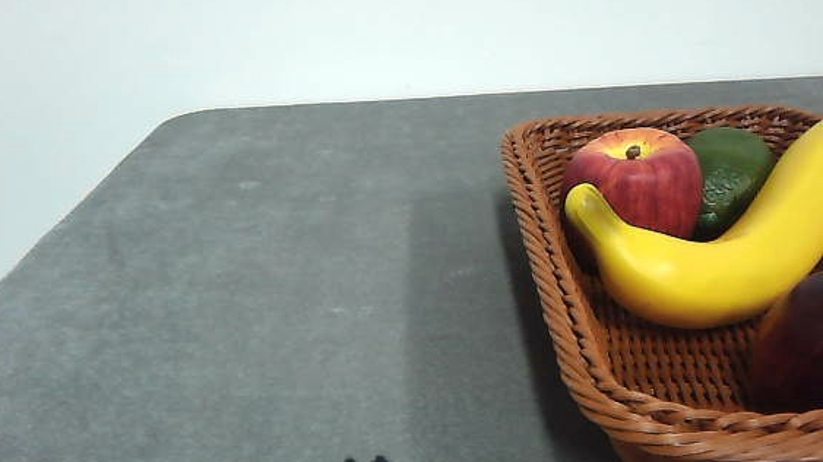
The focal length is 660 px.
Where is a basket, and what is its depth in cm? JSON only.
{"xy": [665, 386], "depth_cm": 29.1}
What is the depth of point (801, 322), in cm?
25.0
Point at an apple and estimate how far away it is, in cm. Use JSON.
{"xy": [645, 170], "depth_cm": 32.1}
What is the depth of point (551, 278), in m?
0.274
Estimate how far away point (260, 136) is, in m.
0.645
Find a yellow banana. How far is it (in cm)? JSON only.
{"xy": [674, 281], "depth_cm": 28.4}
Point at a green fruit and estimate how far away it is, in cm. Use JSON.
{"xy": [737, 160], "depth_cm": 35.7}
